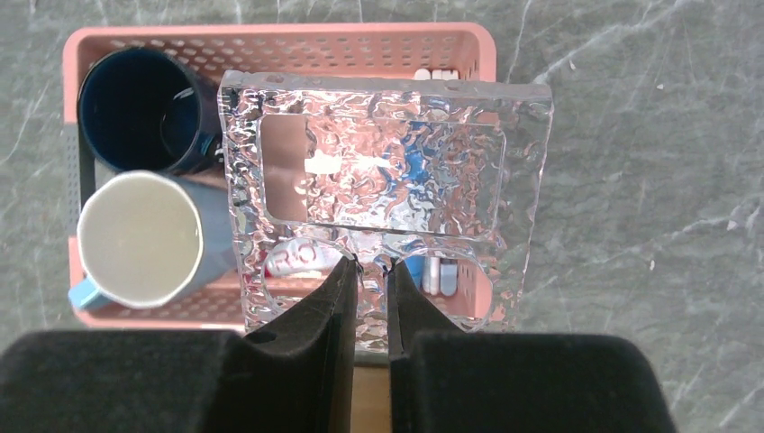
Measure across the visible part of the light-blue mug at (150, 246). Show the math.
Physical span ≈ 8.4 cm
Edge pixels: (148, 171), (153, 307)
Apparent span = √((153 - 148)² + (307 - 171)²) = 136 px
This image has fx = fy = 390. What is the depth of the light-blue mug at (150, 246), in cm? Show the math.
Distance = focal length · physical span / apparent span = 390 · 8.4 / 136 = 24.1 cm
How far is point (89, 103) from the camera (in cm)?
26.9
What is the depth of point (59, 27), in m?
0.352
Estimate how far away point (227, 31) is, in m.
0.263
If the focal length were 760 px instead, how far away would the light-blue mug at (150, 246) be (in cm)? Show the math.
Distance = focal length · physical span / apparent span = 760 · 8.4 / 136 = 46.9 cm
